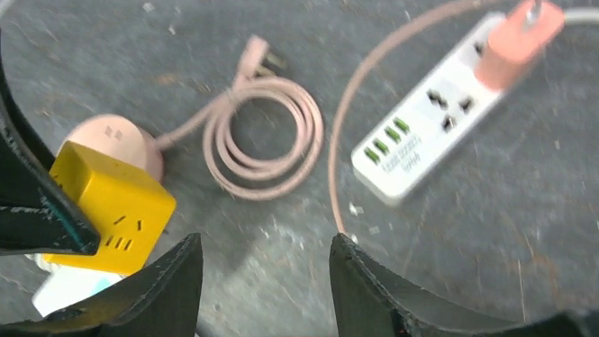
Q: Relative to the gripper, is the plug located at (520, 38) positioned on the left or the right in this image?
A. right
B. left
A: A
Q: Is the end effector's horizontal position to the right of the white power strip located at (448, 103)?
A. Yes
B. No
A: B
Q: Take the plug as the reference point: in the frame, is the white power strip up or down from it?
A. down
B. up
A: A
Q: Moving the gripper 7 cm ahead, are its fingertips carried past the plug?
A. No
B. Yes
A: A
Q: If the gripper moves 8 cm straight forward, do its fingertips overshoot the position level with the white power strip?
A. No
B. Yes
A: A
